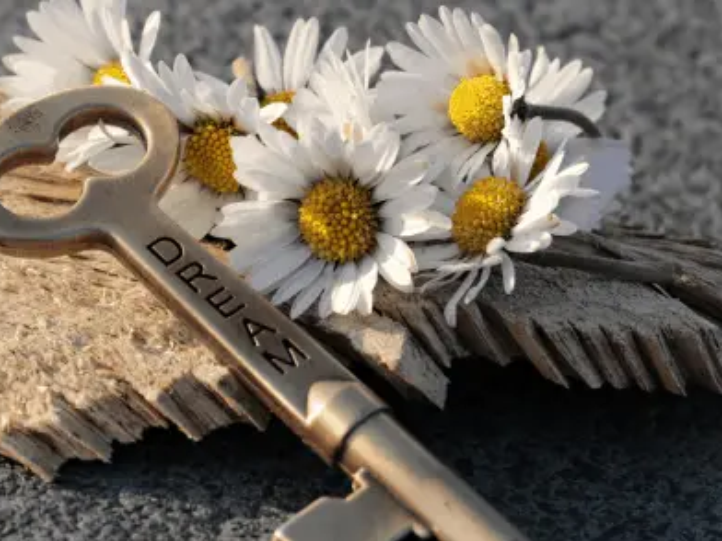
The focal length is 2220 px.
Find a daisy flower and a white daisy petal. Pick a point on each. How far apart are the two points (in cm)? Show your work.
Daisy flower: pixel (326, 216), depth ≈ 22.2 cm
White daisy petal: pixel (267, 61), depth ≈ 23.7 cm
Difference in the image plane ≈ 1.8 cm
Depth difference = 23.7 - 22.2 = 1.5 cm
Straight-line distance = √(difference in the image plane² + depth difference²) = √(1.8² + 1.5²) = 2.3 cm
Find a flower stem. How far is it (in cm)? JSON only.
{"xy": [557, 116], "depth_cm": 23.4}
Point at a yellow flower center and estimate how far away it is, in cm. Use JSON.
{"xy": [339, 219], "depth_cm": 22.2}
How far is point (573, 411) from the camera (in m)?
0.23
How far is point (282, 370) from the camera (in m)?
0.21
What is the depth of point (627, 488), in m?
0.22
